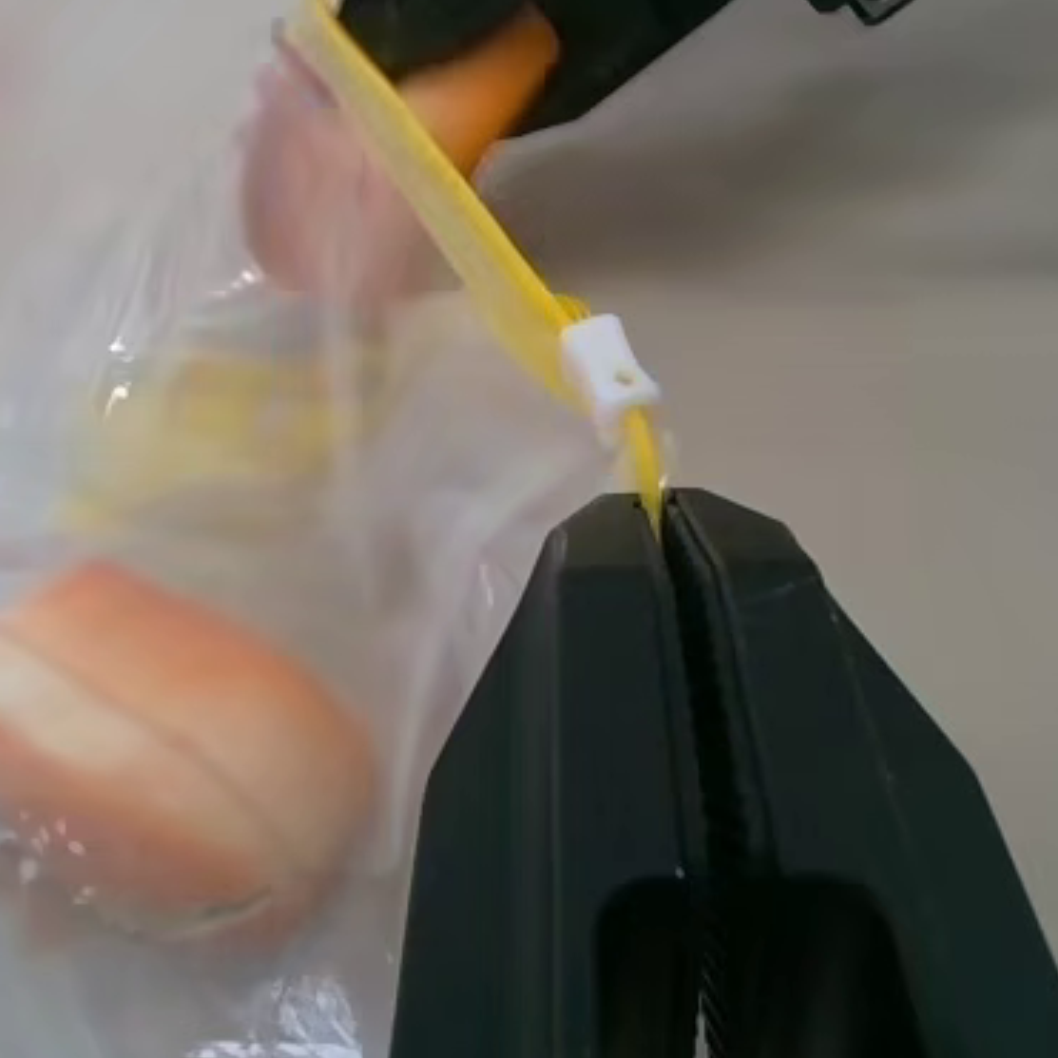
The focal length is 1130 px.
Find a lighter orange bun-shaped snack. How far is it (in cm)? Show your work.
Position in the image: (166, 771)
Edge pixels: (78, 897), (218, 616)
Apparent size = sqrt((218 - 78)^2 + (897 - 616)^2) = 314 px
Real size: about 4.5 cm
Depth = focal length * real size / apparent size = 1130 * 4.5 / 314 = 16.2 cm
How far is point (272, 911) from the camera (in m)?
0.15
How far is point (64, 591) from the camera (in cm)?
16.9
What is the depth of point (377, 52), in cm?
18.0
